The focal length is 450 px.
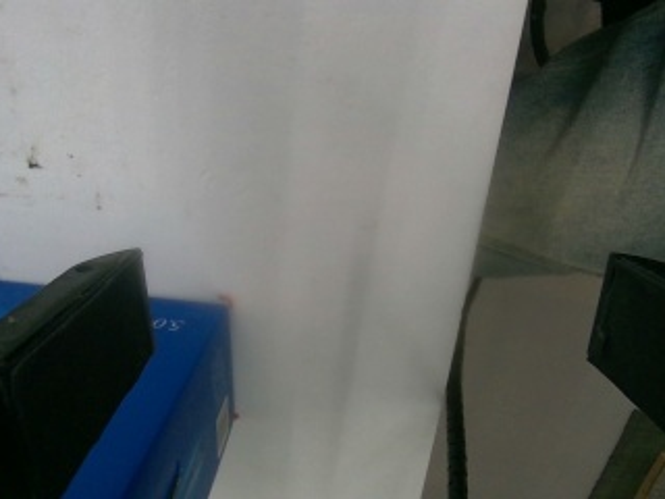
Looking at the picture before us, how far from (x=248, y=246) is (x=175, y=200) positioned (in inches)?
1.92

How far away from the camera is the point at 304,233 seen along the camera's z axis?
0.258 meters

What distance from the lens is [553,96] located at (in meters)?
0.359

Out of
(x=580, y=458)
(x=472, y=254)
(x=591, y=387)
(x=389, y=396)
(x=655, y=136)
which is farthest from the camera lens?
(x=580, y=458)

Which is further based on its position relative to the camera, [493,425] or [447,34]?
[493,425]

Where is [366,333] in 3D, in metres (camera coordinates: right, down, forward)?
(0.021, 0.053, 0.282)

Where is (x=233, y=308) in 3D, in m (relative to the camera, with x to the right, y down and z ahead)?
(-0.062, 0.037, 0.282)

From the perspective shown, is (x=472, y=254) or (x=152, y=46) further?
(x=472, y=254)

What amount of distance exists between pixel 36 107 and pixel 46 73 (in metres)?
0.020

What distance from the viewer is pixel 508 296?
39.61 inches

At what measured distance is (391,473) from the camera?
12.96 inches

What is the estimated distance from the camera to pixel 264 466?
33.7 cm

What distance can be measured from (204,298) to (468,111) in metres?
0.187

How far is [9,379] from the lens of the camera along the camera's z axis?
56mm

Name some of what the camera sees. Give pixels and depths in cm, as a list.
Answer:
- blue box (185, 364): 22.8 cm

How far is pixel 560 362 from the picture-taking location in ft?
3.509

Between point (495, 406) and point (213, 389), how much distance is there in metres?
1.035

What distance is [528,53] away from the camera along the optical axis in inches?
30.33
